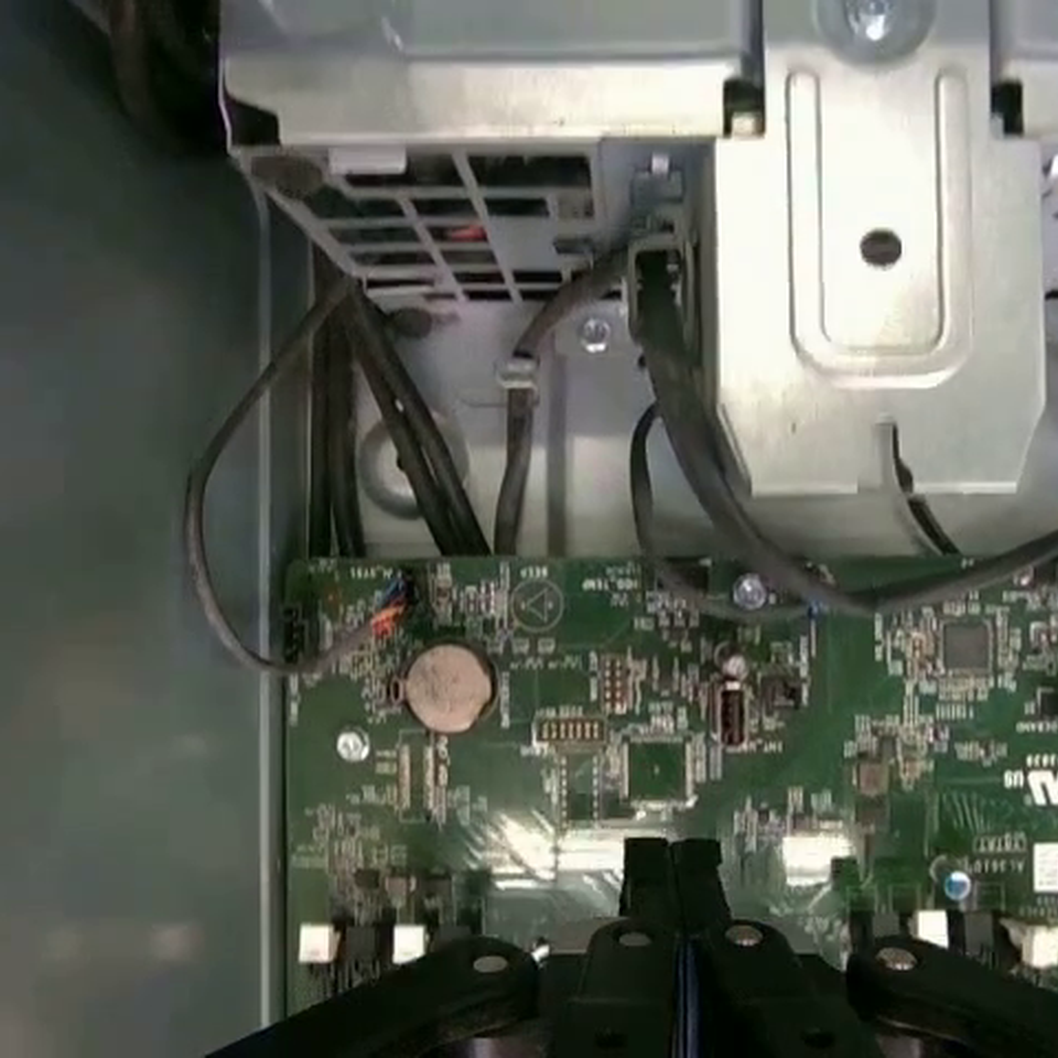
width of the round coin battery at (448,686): 20mm
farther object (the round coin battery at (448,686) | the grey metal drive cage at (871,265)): The round coin battery
